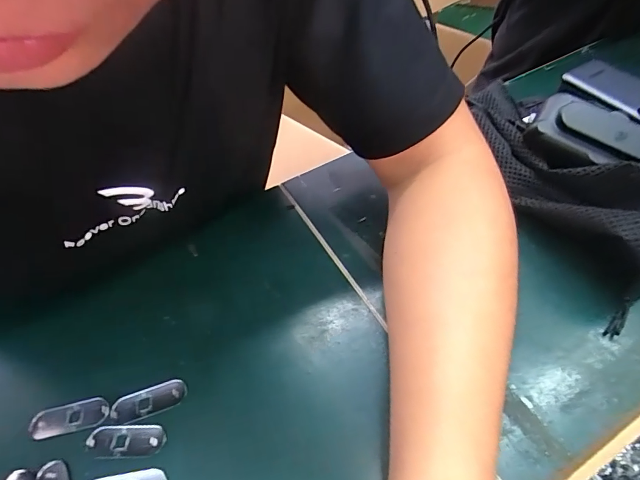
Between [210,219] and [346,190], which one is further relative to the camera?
[346,190]

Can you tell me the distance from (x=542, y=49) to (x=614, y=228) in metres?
0.402

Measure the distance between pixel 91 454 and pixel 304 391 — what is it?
0.470 ft

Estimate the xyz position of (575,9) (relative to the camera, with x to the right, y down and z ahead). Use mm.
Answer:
(319, -288, 499)

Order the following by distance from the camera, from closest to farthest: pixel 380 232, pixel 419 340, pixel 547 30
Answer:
pixel 419 340 → pixel 380 232 → pixel 547 30

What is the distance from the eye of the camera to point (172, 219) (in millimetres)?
348

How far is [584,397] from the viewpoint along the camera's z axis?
256 millimetres

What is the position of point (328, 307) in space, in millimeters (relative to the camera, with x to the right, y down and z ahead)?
(7, 54, 316)

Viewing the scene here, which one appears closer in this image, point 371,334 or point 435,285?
point 435,285

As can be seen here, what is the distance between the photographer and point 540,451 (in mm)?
242

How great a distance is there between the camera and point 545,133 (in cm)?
31.9

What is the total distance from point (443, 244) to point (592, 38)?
17.47 inches

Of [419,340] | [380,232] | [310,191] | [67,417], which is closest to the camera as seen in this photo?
[419,340]

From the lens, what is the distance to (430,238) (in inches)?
9.67

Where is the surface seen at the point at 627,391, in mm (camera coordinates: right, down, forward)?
(198, 97, 257)

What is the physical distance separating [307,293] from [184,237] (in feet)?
0.391

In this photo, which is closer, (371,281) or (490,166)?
(490,166)

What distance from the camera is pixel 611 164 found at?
301 millimetres

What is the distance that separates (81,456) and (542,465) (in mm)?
286

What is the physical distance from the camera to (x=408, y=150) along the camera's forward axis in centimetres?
28.5

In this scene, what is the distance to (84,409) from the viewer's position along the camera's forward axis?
0.901 feet

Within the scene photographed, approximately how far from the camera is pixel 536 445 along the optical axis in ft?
0.800

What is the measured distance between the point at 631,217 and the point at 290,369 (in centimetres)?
25.7
